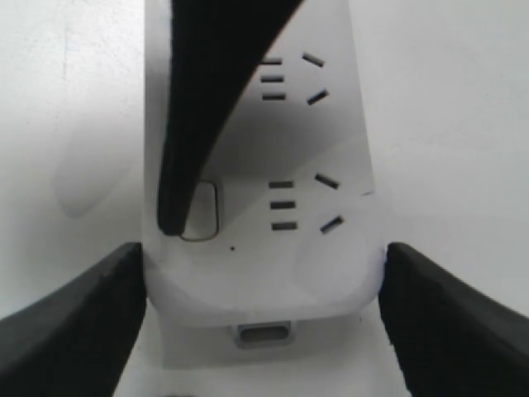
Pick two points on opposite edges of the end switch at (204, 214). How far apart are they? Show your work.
True size ≈ 1.7 cm
Endpoints: (197, 240), (213, 183)
Size in the image = sqrt((213 - 197)^2 + (240 - 183)^2) = 59 px
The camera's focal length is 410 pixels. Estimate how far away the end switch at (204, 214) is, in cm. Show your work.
Depth = focal length * true size / size in the image = 410 * 1.7 / 59 = 11.8 cm
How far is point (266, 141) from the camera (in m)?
0.127
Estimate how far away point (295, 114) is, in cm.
13.0
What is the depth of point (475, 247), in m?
0.156
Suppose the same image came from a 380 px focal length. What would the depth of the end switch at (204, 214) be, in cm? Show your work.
Depth = focal length * true size / size in the image = 380 * 1.7 / 59 = 10.9 cm
